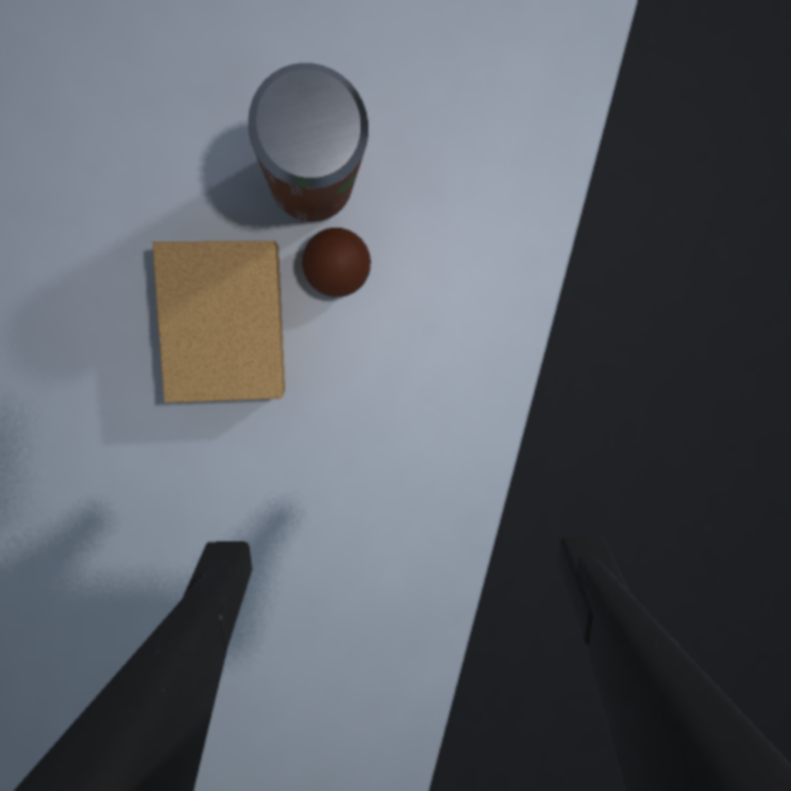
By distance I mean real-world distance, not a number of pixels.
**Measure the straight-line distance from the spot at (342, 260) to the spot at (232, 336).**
About 7.9 cm

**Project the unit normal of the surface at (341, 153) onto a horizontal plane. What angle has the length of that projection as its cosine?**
About 89 deg

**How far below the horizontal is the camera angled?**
About 79 deg

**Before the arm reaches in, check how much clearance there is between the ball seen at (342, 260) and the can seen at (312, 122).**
About 0.7 cm

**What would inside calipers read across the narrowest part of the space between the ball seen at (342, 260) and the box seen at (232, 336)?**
About 1.5 cm

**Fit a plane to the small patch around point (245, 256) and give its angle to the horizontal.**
About 0 deg

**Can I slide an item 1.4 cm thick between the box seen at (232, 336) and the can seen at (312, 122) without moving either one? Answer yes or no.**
Yes

